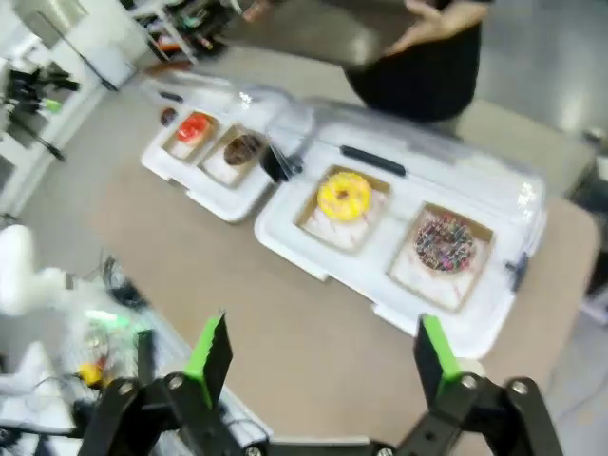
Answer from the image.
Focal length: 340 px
The yellow donut @ x=345, y=197 less wide than 7 inches?
yes

How do the yellow donut @ x=345, y=197 and the chocolate donut @ x=243, y=147 compare, which is closer to the camera?
the yellow donut

Depth estimate for the white display tray @ x=471, y=328, please.
about 17.6 inches

